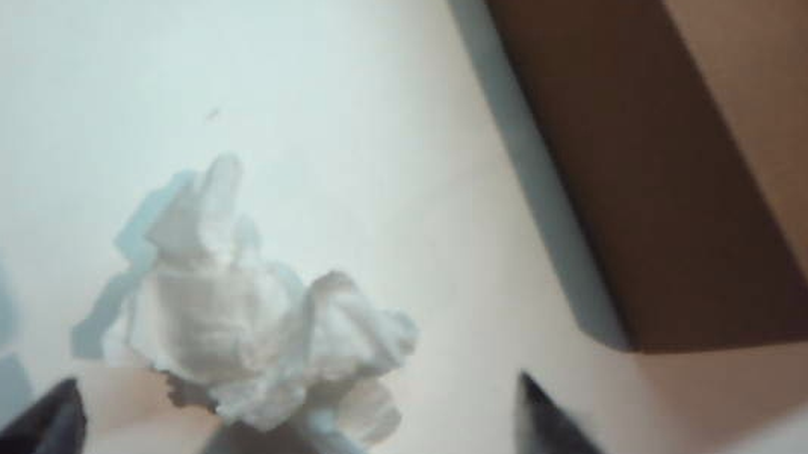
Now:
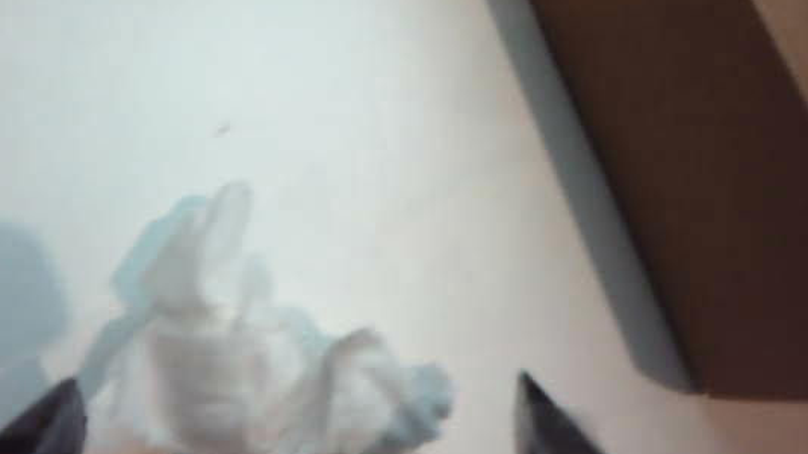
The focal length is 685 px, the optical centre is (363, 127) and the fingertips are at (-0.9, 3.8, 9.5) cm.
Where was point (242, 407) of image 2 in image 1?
[238, 335]
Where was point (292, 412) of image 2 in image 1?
[280, 341]
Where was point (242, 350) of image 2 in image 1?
[237, 288]
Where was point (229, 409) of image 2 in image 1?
[226, 336]
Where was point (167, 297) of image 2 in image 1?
[169, 247]
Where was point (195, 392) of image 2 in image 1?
[197, 323]
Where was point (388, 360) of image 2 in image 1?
[360, 301]
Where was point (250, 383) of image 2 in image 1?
[244, 316]
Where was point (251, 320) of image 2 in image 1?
[244, 264]
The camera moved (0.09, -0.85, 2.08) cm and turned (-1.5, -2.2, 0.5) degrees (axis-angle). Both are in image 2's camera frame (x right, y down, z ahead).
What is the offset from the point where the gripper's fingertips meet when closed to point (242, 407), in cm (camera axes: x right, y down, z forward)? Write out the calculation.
In image 1: (238, 335)
Lens distortion: small
With the camera's turn undone = (238, 335) rotated by (1.5, 2.2, -0.5) degrees = (268, 315)
Disparity in y = 315 - 407 = -92 px
Pixels from centre = 315 - 127 = 188 px
Depth = (focal length * move down - pixels from centre * move ahead) / disparity = (685 * (-0.85) - 188 * 2.08) / (-92) = (-582.25 - 391.04) / (-92) = -973.29 / (-92) = 10.6 cm
Right of the camera = (x - centre x) * depth / focal length = (242 - 363) * 10.6 / 685 = -1.9 cm
Down from the camera = (y - centre y) * depth / focal length = (407 - 127) * 10.6 / 685 = 4.3 cm
From the fingertips = (right, down, depth) - fingertips = (-1.9, 4.3, 10.6) - (-0.9, 3.8, 9.5) = (-1.0, 0.5, 1.1) cm
If I closed now, would that point be between the fingertips? maybe
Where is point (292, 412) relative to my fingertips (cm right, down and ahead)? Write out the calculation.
In image 1: (280, 341)
Lens distortion: small
With the camera's turn undone = (280, 341) rotated by (1.5, 2.2, -0.5) degrees = (309, 321)
Disparity in y = 321 - 412 = -91 px
Pixels from centre = 321 - 127 = 194 px
Depth = (focal length * move down - pixels from centre * move ahead) / disparity = (685 * (-0.85) - 194 * 2.08) / (-91) = (-582.25 - 403.52) / (-91) = -985.77 / (-91) = 10.8 cm
Right of the camera = (x - centre x) * depth / focal length = (292 - 363) * 10.8 / 685 = -1.1 cm
Down from the camera = (y - centre y) * depth / focal length = (412 - 127) * 10.8 / 685 = 4.5 cm
From the fingertips = (right, down, depth) - fingertips = (-1.1, 4.5, 10.8) - (-0.9, 3.8, 9.5) = (-0.2, 0.7, 1.3) cm
If I closed now, would that point be between the fingertips? maybe
